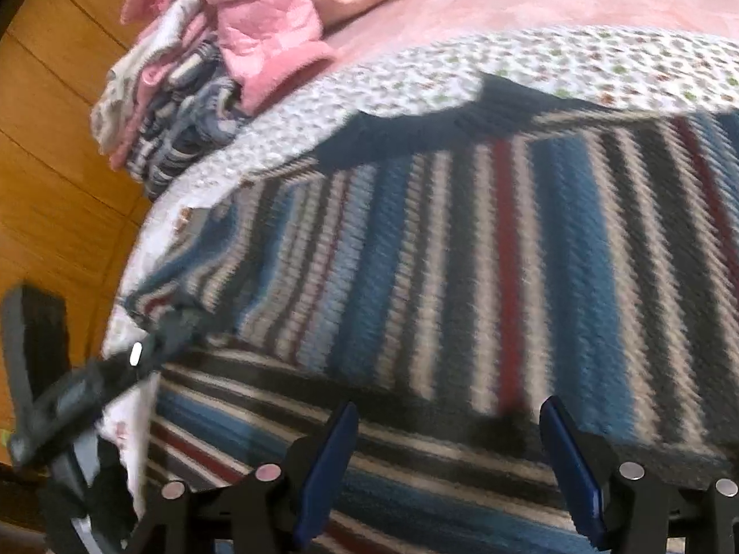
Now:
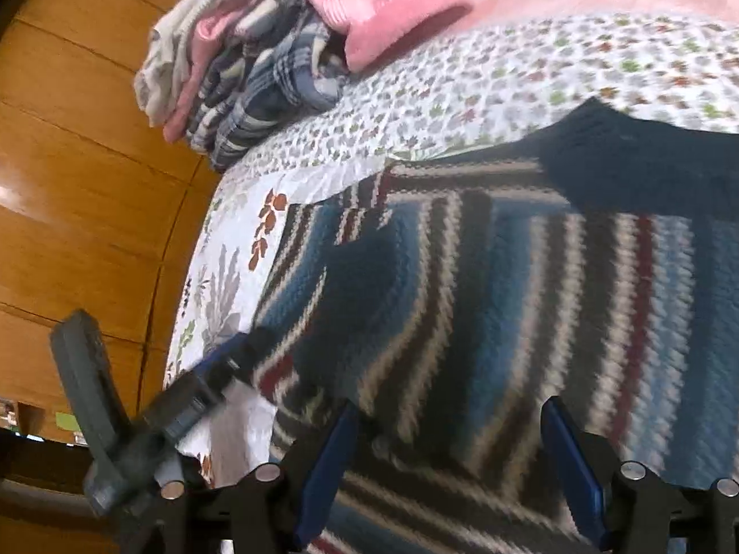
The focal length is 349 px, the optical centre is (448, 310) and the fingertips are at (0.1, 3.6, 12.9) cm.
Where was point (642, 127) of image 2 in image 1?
[383, 122]
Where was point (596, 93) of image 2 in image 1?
[369, 109]
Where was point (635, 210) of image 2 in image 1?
[345, 167]
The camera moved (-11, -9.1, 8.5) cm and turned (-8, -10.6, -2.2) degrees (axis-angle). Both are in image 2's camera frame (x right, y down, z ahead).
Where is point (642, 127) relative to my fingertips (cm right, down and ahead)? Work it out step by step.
Match in image 1: (383, 122)
Lens distortion: too large to triangulate
Depth ≈ 15.1 cm
Right of the camera ≈ 10.7 cm
Down from the camera ≈ -10.1 cm
From the fingertips = (right, down, depth) - fingertips = (10.7, -10.1, 15.1) - (0.1, 3.6, 12.9) = (10.6, -13.7, 2.2) cm
Would closing now pinch that exact spot? no
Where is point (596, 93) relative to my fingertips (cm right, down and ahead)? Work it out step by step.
Match in image 1: (369, 109)
Lens distortion: too large to triangulate
Depth ≈ 17.5 cm
Right of the camera ≈ 9.4 cm
Down from the camera ≈ -13.8 cm
From the fingertips = (right, down, depth) - fingertips = (9.4, -13.8, 17.5) - (0.1, 3.6, 12.9) = (9.3, -17.4, 4.6) cm
Would closing now pinch that exact spot? no
